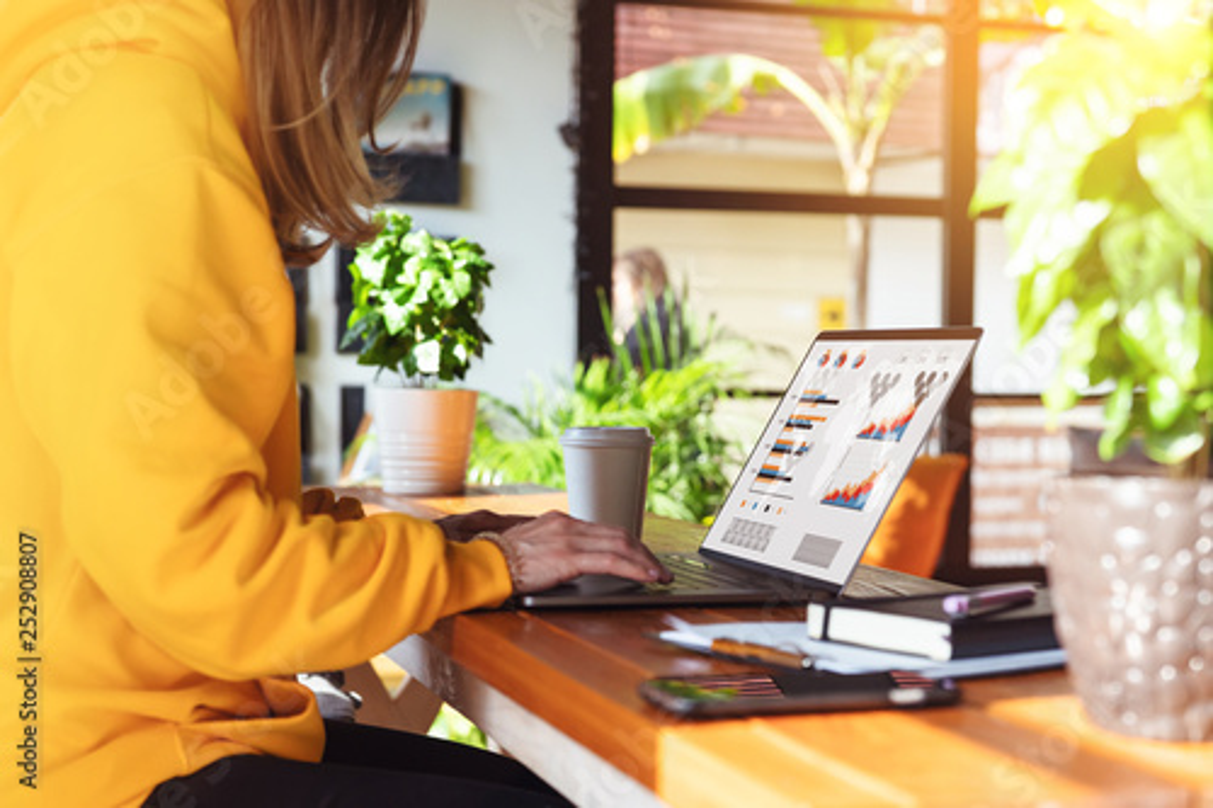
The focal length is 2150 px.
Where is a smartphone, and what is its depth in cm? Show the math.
Position in the image: (796, 692)
Edge pixels: (641, 695), (959, 690)
Span in pixels = sqrt((959 - 641)^2 + (695 - 690)^2) = 318 px
Real span: about 15.9 cm
Distance from the camera = focal length * real span / span in pixels = 2150 * 15.9 / 318 = 107.5 cm
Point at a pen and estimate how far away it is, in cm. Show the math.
Position in the image: (736, 649)
Edge pixels: (653, 634), (811, 663)
Span in pixels = sqrt((811 - 653)^2 + (663 - 634)^2) = 161 px
Real span: about 8.7 cm
Distance from the camera = focal length * real span / span in pixels = 2150 * 8.7 / 161 = 116.2 cm
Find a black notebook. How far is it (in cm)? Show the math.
Position in the image: (935, 627)
Edge pixels: (809, 622), (1054, 629)
Span in pixels = sqrt((1054 - 809)^2 + (629 - 622)^2) = 245 px
Real span: about 13.3 cm
Distance from the camera = focal length * real span / span in pixels = 2150 * 13.3 / 245 = 116.7 cm
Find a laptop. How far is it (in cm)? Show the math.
Position in the image: (806, 479)
Edge pixels: (520, 605), (976, 328)
Span in pixels = sqrt((976 - 520)^2 + (605 - 328)^2) = 534 px
Real span: about 36.1 cm
Distance from the camera = focal length * real span / span in pixels = 2150 * 36.1 / 534 = 145.3 cm
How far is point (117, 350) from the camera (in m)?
1.19
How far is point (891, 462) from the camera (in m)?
1.38
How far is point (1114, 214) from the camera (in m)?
1.00
